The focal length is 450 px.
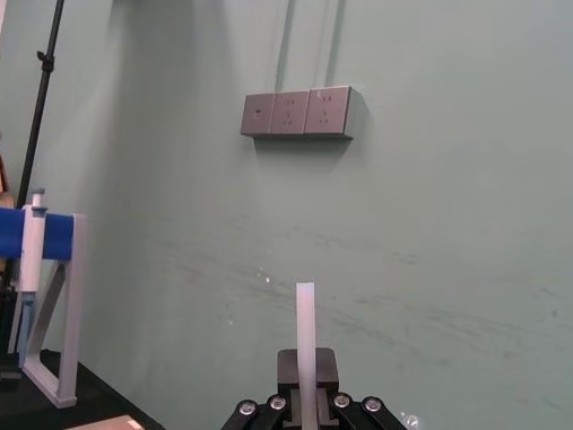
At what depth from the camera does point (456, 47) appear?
0.70m

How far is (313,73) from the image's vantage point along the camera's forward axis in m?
0.88

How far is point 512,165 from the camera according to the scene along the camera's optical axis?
62.8cm

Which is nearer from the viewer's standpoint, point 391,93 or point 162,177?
point 391,93

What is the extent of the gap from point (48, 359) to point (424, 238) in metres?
0.69

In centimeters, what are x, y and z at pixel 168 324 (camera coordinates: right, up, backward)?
(-28.8, -26.8, -109.2)

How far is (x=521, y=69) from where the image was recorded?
2.072 feet

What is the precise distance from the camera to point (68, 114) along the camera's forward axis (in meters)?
1.60

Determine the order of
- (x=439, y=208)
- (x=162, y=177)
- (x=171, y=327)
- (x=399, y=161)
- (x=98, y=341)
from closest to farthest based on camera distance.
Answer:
(x=439, y=208)
(x=399, y=161)
(x=171, y=327)
(x=162, y=177)
(x=98, y=341)

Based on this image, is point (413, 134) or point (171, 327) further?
point (171, 327)

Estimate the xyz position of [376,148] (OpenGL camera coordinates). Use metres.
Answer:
(0.156, 0.116, -0.771)

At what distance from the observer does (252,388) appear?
898mm

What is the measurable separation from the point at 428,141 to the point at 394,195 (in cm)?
10.3

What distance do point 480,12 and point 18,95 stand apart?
6.775 ft

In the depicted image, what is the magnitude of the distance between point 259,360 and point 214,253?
260 mm

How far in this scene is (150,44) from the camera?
1284 millimetres

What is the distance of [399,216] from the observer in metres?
0.73
